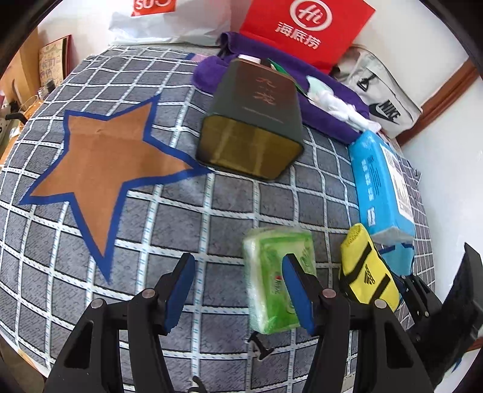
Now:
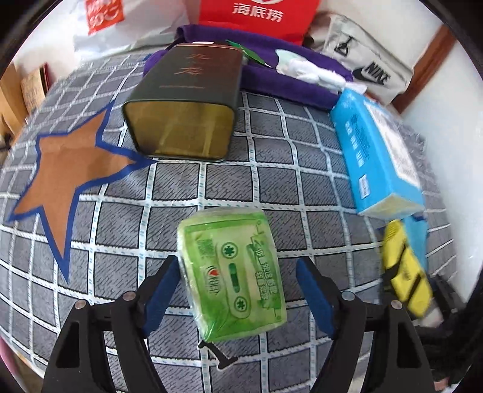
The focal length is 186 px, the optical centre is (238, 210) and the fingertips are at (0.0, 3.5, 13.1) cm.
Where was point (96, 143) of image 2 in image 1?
[144, 137]
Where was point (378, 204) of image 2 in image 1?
[381, 232]
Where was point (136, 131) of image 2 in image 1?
[203, 141]
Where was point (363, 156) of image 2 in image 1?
[374, 192]
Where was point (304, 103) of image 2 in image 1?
[330, 136]
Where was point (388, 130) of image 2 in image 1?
[395, 172]
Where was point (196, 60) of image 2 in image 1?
[265, 85]
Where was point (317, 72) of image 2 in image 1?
[347, 111]
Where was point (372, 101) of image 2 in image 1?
[386, 143]
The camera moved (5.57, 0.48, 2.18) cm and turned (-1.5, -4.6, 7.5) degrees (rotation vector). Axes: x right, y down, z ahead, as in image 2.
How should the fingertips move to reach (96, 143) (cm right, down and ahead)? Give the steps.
In image 1: (144, 137)
Lens distortion: too large to triangulate
Depth by eye ~ 13.6 cm
Right of the camera ~ -14.2 cm
Down from the camera ~ -6.7 cm
Offset = (right, down, depth) - fingertips = (-14.2, -6.7, 13.6) - (0.0, 3.5, 13.1) = (-14.2, -10.2, 0.5) cm
Is that point where the fingertips would close? no
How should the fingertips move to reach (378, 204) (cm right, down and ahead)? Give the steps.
In image 1: (381, 232)
Lens distortion: too large to triangulate
Depth by eye ~ 13.6 cm
Right of the camera ~ 12.9 cm
Down from the camera ~ -0.5 cm
Offset = (right, down, depth) - fingertips = (12.9, -0.5, 13.6) - (0.0, 3.5, 13.1) = (12.9, -4.0, 0.5) cm
Is that point where the fingertips would close? no
